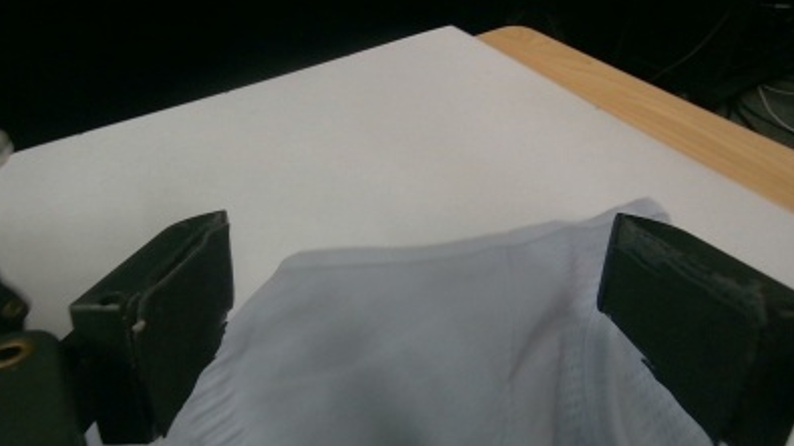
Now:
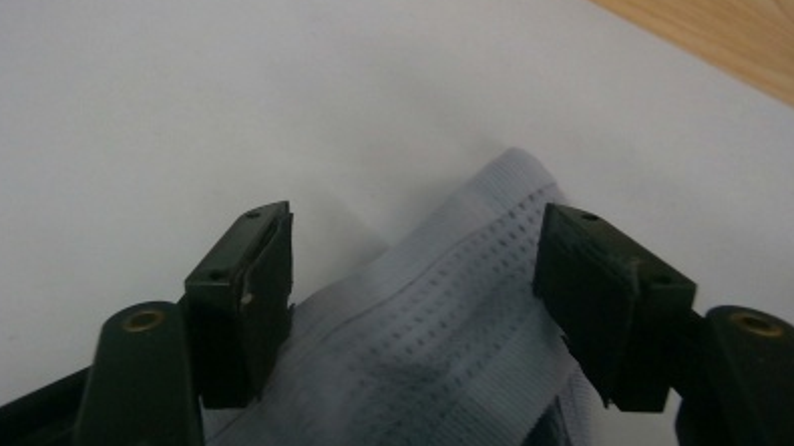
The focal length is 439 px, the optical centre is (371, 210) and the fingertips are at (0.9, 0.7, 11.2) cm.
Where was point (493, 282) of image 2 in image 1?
[635, 238]
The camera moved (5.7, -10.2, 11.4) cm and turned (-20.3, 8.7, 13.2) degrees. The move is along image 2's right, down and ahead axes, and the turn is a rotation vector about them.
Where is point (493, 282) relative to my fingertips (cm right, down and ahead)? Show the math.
Match in image 1: (635, 238)
Lens distortion: small
Corrected for the turn = (635, 238) rotated by (20.3, -8.7, -13.2) degrees = (546, 29)
Disparity in y = 29 - 282 = -253 px
Pixels from centre = 29 - 210 = -181 px
Depth = (focal length * move down - pixels from centre * move ahead) / disparity = (439 * (-10.2) - (-181) * 11.4) / (-253) = (-4477.8 - (-2063.4)) / (-253) = -2414.4 / (-253) = 9.5 cm
Right of the camera = (x - centre x) * depth / focal length = (493 - 371) * 9.5 / 439 = 2.6 cm
Down from the camera = (y - centre y) * depth / focal length = (282 - 210) * 9.5 / 439 = 1.6 cm
Offset = (right, down, depth) - fingertips = (2.6, 1.6, 9.5) - (0.9, 0.7, 11.2) = (1.7, 0.9, -1.7) cm
Would the fingertips close on that exact spot? yes
